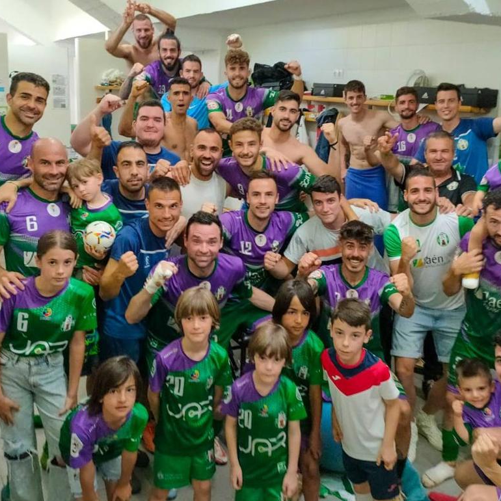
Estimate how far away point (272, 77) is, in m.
5.738
